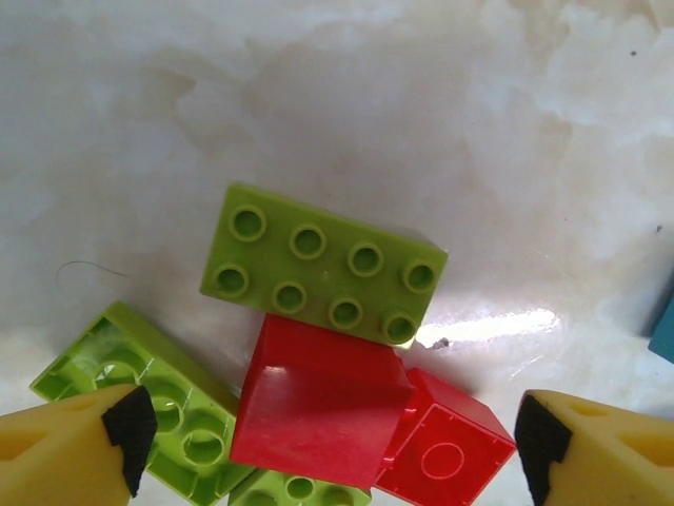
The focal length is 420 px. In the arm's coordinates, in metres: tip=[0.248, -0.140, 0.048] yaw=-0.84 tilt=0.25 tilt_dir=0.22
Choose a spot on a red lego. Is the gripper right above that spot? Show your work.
Red lego: at (326, 395)
Where the gripper would land: (330, 392)
Offset right in the picture: about -0.001 m
Offset up in the picture: about -0.001 m
Picture right, in the arm's axes = (cos(yaw), sin(yaw)) = (cos(-0.84), sin(-0.84)) = (0.667, -0.745)
Picture up, in the arm's axes = (-sin(yaw), cos(yaw)) = (0.745, 0.667)
Move = offset right * picture right + offset up * picture up = -0.001 * (0.667, -0.745) + (-0.001) * (0.745, 0.667) = (-0.001, 0.000) m
Target = tip + move = (0.248, -0.140) + (-0.001, 0.000) = (0.247, -0.140) m
Length of the move = sqrt((-0.001)^2 + 0.000^2) = 0.001 m
Lined up (within 0.02 m)? 0.001 < 0.02, so yes
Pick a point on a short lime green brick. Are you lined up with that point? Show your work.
Short lime green brick: at (265, 487)
Where the gripper would land: (330, 392)
Offset right in the picture: about -0.018 m
Offset up in the picture: about -0.041 m
Picture right, in the arm's axes = (cos(yaw), sin(yaw)) = (cos(-0.84), sin(-0.84)) = (0.667, -0.745)
Picture up, in the arm's axes = (-sin(yaw), cos(yaw)) = (0.745, 0.667)
Move = offset right * picture right + offset up * picture up = -0.018 * (0.667, -0.745) + (-0.041) * (0.745, 0.667) = (-0.043, -0.014) m
Target = tip + move = (0.248, -0.140) + (-0.043, -0.014) = (0.205, -0.154) m
Length of the move = sqrt((-0.043)^2 + (-0.014)^2) = 0.045 m
Lined up (within 0.02 m)? 0.045 >= 0.02, so no
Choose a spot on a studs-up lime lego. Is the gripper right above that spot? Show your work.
Studs-up lime lego: at (289, 258)
Where the gripper would land: (330, 392)
Offset right in the picture: about -0.009 m
Offset up in the picture: about 0.029 m
Picture right, in the arm's axes = (cos(yaw), sin(yaw)) = (cos(-0.84), sin(-0.84)) = (0.667, -0.745)
Picture up, in the arm's axes = (-sin(yaw), cos(yaw)) = (0.745, 0.667)
Move = offset right * picture right + offset up * picture up = -0.009 * (0.667, -0.745) + 0.029 * (0.745, 0.667) = (0.016, 0.026) m
Target = tip + move = (0.248, -0.140) + (0.016, 0.026) = (0.264, -0.114) m
Length of the move = sqrt(0.016^2 + 0.026^2) = 0.031 m
Lined up (within 0.02 m)? 0.031 >= 0.02, so no
